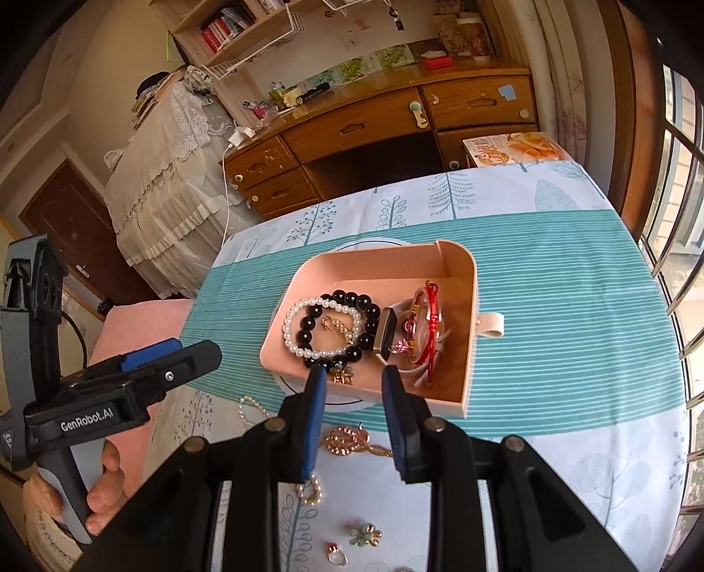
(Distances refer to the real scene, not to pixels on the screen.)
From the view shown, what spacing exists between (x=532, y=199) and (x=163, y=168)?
1.494 m

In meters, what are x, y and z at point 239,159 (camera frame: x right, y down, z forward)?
(-0.454, -0.577, 0.895)

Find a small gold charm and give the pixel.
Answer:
(343, 376)

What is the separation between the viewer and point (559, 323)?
0.175 m

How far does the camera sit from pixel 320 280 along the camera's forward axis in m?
0.293

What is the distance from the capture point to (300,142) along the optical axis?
0.813 meters

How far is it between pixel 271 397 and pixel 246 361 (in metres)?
0.068

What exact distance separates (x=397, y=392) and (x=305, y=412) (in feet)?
0.118

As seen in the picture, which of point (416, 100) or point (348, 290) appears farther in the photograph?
point (416, 100)

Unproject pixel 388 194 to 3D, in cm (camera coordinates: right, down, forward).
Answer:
(5.2, -15.9, 36.7)

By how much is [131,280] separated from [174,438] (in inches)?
116.10

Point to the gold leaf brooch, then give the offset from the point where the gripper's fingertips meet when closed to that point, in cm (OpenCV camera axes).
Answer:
(352, 442), offset (-0.2, 7.4, 6.5)

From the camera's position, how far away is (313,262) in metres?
0.278

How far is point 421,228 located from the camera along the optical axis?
11.87 inches

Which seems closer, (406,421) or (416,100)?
(406,421)

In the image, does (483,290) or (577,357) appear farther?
(483,290)

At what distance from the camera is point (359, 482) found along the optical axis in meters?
0.177

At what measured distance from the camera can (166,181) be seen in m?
1.012

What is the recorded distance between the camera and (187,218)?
1113mm
